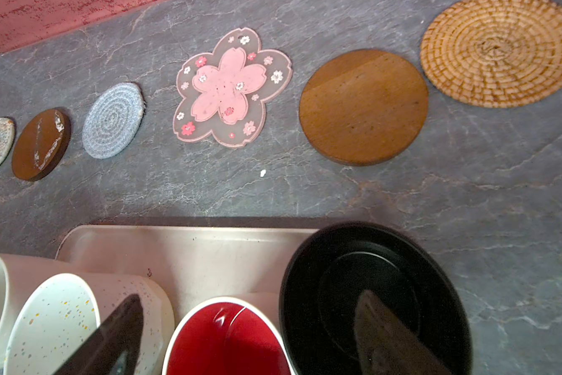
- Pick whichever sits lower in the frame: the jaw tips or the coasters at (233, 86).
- The jaw tips.
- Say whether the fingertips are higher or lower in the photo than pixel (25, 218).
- Lower.
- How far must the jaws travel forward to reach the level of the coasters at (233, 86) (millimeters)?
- ~269 mm.
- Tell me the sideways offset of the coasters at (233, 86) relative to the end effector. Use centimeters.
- 1.6 cm left.
